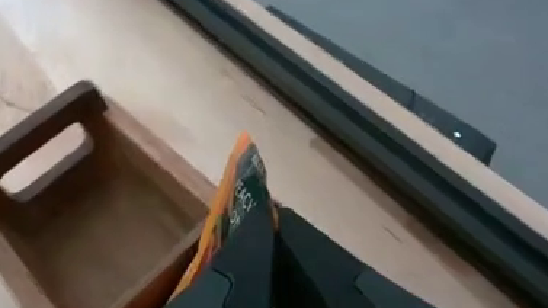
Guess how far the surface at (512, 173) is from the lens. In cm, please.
about 120.1 cm

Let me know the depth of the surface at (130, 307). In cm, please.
about 15.6 cm

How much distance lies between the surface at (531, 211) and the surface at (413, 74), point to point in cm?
about 125.6 cm

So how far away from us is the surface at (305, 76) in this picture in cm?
about 25.2 cm

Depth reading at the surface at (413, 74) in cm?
about 141.0 cm

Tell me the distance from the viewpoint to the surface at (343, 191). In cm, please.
about 23.1 cm

